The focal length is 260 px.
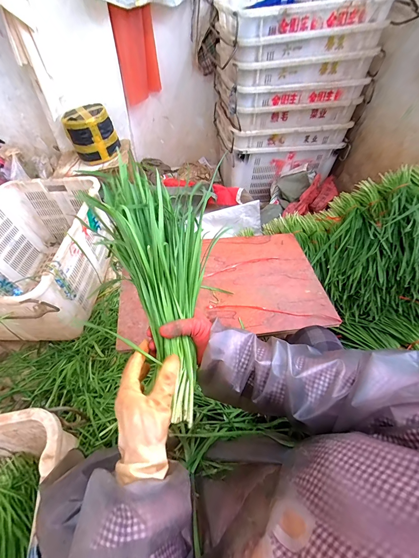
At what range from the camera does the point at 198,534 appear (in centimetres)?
39.0

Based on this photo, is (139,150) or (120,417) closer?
(120,417)

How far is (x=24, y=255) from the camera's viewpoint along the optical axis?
1.300 m

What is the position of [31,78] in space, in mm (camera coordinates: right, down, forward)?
(-883, -999, 1296)

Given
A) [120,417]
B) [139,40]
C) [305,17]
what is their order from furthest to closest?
[139,40]
[305,17]
[120,417]

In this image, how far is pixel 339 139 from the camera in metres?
1.483

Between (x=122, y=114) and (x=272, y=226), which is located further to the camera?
(x=122, y=114)

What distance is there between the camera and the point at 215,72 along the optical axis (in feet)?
4.971

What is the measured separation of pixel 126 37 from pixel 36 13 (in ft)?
1.277

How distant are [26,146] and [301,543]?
216.4 cm

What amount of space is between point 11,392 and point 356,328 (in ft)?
4.145

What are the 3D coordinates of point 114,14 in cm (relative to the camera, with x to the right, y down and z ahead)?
(-45.0, -125.6, 123.7)

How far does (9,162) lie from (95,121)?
2.007ft

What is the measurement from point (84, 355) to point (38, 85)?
4.387ft

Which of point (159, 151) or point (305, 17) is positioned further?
point (159, 151)

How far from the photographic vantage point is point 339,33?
1147 millimetres

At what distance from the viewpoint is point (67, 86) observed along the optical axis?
1321mm

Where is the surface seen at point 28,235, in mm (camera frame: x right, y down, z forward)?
(-922, -222, 1329)

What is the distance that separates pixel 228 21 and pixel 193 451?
164.1 centimetres

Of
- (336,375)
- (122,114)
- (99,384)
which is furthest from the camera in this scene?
(122,114)

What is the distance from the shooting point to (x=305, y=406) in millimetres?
355

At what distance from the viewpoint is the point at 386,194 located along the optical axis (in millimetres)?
1005

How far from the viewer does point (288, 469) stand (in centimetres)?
30.6
